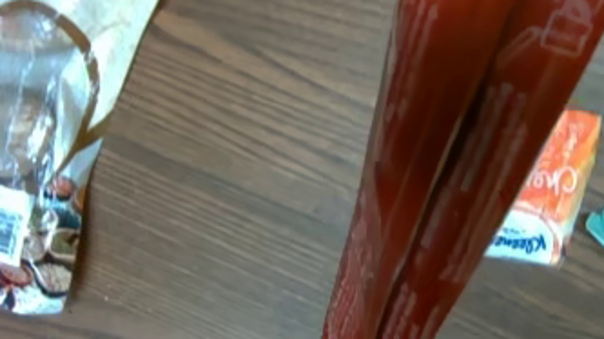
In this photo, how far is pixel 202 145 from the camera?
1.068ft

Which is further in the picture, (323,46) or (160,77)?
(160,77)

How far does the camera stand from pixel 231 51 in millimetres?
319

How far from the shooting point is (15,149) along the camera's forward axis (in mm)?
329

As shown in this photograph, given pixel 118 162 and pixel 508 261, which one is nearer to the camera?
pixel 508 261

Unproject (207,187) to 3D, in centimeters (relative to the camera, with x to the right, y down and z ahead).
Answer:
(-4.9, 1.0, 32.6)

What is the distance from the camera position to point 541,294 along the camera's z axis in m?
0.283

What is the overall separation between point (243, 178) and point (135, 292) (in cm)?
9.1

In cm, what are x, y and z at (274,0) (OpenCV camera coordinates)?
(-1.3, -8.7, 31.2)

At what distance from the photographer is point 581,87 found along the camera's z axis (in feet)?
0.902

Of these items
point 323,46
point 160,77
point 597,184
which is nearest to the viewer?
point 597,184

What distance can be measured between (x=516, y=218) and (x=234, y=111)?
155mm

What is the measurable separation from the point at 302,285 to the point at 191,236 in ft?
0.218

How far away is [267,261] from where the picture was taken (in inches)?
12.56

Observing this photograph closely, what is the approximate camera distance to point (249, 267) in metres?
0.322

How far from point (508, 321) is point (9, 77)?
289 mm

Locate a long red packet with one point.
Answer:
(481, 107)

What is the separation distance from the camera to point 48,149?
32.7 centimetres

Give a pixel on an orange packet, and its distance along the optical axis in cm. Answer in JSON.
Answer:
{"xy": [548, 213], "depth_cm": 25.6}
